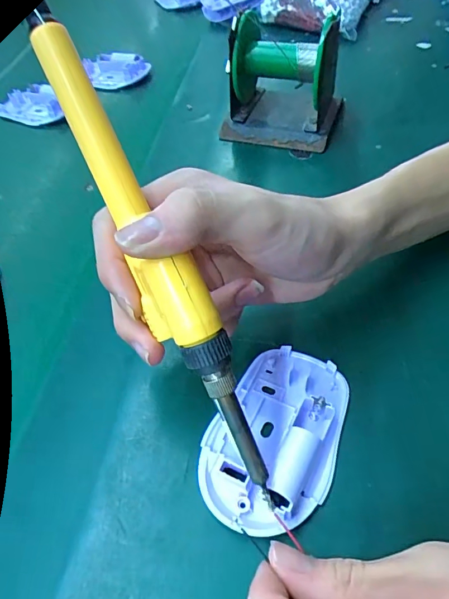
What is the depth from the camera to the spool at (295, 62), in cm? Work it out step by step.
Edges: (253, 11), (253, 144)
Real span across the view ≈ 11.4 cm
Span in pixels = 144 − 11 = 133 px
Focal length ≈ 440 px
Distance = focal length × real span ÷ span in pixels = 440 × 11.4 ÷ 133 = 37.7 cm
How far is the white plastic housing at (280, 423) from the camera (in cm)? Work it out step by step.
Edges: (273, 349), (273, 537)
Real span across the view ≈ 9.3 cm
Span in pixels = 537 − 349 = 188 px
Distance = focal length × real span ÷ span in pixels = 440 × 9.3 ÷ 188 = 21.8 cm
